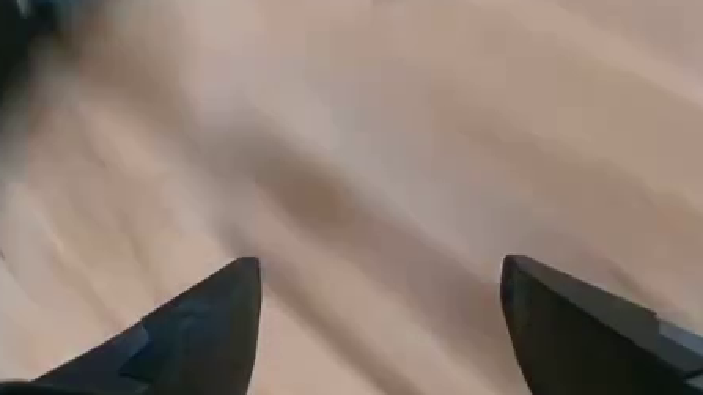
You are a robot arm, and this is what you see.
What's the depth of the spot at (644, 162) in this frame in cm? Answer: The camera's distance to the spot at (644, 162) comes out to 26 centimeters.
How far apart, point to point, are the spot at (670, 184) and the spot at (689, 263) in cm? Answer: The straight-line distance between the spot at (670, 184) and the spot at (689, 263) is 4 centimeters.
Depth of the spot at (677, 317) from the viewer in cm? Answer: The camera depth at the spot at (677, 317) is 24 centimeters.
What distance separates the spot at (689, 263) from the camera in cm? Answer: The distance from the camera to the spot at (689, 263) is 25 centimeters.
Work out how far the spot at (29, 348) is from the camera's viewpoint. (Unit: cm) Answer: The depth of the spot at (29, 348) is 39 centimeters.
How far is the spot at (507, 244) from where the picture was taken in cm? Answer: Measured from the camera, the spot at (507, 244) is 28 centimeters away.
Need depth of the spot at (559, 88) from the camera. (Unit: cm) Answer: The camera sees the spot at (559, 88) at a depth of 28 centimeters.
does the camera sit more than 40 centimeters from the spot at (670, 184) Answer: Nope.
